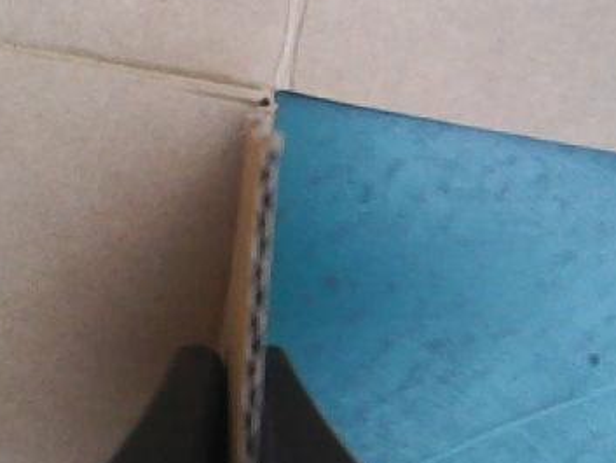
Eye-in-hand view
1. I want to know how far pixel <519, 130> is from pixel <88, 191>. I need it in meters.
~0.083 m
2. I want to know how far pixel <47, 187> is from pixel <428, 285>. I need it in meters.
~0.076 m
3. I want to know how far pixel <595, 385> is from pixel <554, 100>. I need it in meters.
~0.056 m
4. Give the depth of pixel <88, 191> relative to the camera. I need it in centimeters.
~16.2 cm
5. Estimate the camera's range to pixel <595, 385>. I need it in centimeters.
~17.7 cm
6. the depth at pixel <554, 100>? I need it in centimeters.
~16.6 cm
